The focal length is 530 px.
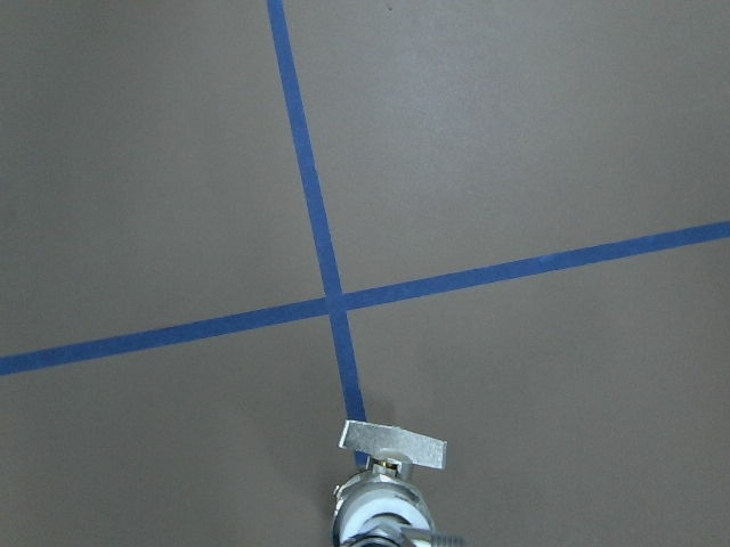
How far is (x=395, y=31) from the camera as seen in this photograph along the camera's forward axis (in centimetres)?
34.4

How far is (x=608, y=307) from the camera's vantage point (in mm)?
307

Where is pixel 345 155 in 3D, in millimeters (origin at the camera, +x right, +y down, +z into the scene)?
(-12, -71, 323)

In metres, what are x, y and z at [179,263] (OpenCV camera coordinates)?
(-0.108, -0.004, 0.305)

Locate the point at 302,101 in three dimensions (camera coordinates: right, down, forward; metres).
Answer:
(-0.039, -0.107, 0.331)

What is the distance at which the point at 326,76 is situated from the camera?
33.5 centimetres

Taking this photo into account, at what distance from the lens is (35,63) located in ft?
1.086

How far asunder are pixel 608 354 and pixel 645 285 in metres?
0.048

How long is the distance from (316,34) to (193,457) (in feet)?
0.878

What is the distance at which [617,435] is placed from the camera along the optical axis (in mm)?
292

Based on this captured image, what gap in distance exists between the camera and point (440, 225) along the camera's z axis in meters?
0.315

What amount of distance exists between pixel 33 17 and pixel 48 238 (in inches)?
5.97

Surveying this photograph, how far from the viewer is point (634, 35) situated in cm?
34.9

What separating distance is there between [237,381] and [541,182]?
0.705 feet

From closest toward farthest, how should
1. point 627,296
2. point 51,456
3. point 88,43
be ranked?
point 51,456 → point 627,296 → point 88,43

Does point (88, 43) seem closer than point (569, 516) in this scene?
No

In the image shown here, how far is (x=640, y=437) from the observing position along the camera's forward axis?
0.957 ft

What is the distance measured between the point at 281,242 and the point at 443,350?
11.3cm

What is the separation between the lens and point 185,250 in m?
0.307

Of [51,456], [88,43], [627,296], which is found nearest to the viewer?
[51,456]

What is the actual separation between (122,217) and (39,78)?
110mm

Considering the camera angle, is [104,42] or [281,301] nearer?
[281,301]

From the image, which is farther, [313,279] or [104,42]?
[104,42]
